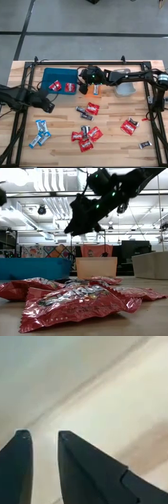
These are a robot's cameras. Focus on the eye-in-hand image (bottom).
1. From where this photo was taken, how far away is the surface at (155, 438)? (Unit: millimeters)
251 millimeters.
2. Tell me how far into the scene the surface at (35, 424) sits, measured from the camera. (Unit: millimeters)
220 millimeters.
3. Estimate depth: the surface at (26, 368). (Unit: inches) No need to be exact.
9 inches.
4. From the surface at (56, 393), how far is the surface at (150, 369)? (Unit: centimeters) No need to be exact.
8 centimeters.
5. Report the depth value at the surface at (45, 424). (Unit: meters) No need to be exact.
0.22 meters.
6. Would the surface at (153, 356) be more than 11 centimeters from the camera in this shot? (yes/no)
Yes.
